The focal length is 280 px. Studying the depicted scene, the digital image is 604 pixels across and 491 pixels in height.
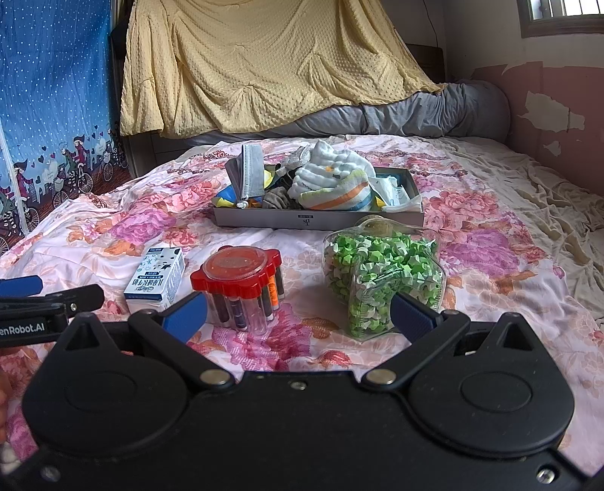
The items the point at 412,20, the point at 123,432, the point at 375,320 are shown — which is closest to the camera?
the point at 123,432

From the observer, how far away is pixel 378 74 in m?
1.057

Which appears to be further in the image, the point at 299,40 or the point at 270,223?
the point at 299,40

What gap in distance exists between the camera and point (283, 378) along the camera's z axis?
0.060 meters

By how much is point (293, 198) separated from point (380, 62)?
1.069 meters

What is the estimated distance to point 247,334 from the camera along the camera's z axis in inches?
10.12

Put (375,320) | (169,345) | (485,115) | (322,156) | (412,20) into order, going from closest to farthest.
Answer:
(169,345) → (375,320) → (322,156) → (485,115) → (412,20)

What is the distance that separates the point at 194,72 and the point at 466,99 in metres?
1.306

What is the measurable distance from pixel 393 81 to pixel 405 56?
28.0cm

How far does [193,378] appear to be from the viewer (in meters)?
0.058

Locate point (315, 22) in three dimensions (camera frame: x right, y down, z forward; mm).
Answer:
(61, -1233, 1191)

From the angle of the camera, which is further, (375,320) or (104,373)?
(375,320)

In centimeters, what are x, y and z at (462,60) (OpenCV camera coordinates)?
(100.6, -118.5, 130.5)

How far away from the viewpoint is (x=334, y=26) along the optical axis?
3.894 feet

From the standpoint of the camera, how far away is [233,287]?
232mm

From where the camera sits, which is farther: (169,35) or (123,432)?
(169,35)

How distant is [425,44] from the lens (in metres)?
1.447

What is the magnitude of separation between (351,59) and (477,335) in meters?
1.394

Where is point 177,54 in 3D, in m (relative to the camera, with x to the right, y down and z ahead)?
(-0.688, -1.036, 1.153)

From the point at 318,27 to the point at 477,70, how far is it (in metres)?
0.947

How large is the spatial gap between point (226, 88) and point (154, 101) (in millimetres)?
389

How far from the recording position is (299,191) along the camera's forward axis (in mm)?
403

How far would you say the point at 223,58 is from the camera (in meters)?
1.190
